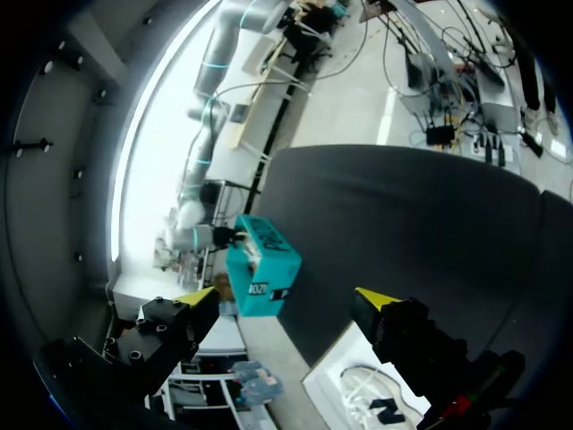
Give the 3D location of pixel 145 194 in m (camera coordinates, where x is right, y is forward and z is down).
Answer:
(-2.408, 2.530, -0.437)

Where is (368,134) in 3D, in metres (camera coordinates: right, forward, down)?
(0.737, 1.485, -0.781)

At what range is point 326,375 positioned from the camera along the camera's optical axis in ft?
1.335

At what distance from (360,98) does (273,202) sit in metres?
1.620

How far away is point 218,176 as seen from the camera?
117.65 inches

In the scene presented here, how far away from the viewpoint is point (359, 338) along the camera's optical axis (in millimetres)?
374

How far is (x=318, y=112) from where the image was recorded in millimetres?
2262

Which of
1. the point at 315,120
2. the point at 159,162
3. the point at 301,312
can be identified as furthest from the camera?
the point at 159,162

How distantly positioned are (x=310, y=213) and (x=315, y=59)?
3526 millimetres

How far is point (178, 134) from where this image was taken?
97.36 inches

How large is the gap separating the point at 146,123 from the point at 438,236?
3.599m

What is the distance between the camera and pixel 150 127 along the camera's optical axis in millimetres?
2215

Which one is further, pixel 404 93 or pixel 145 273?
pixel 145 273

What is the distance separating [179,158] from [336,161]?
114.21 inches

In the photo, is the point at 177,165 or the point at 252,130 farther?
the point at 252,130

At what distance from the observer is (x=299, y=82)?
8.447 feet

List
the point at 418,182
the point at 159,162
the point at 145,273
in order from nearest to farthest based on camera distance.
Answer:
the point at 418,182, the point at 159,162, the point at 145,273

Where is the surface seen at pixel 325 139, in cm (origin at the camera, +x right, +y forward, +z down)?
(44.0, 202.3, -94.3)

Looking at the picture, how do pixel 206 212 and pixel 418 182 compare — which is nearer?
pixel 418 182

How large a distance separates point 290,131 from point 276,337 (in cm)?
298.2

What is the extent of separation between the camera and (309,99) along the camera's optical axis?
8.334 ft

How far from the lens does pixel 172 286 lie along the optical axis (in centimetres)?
314.0

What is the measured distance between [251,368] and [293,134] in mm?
3449
